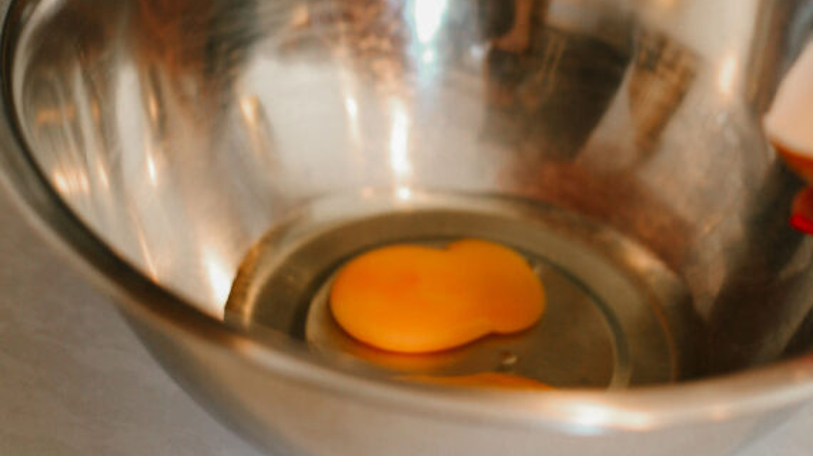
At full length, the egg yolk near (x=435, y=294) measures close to 5.5 centimetres.
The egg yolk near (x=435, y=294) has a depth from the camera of 53.0 centimetres.
